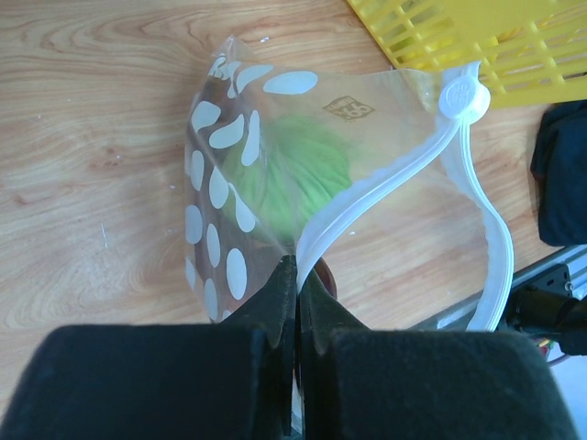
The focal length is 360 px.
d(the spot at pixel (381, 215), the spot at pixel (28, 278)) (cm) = 34.0
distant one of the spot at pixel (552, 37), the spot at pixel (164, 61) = spot at pixel (164, 61)
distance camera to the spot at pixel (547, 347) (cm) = 52.5
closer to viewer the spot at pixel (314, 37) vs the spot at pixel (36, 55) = spot at pixel (36, 55)
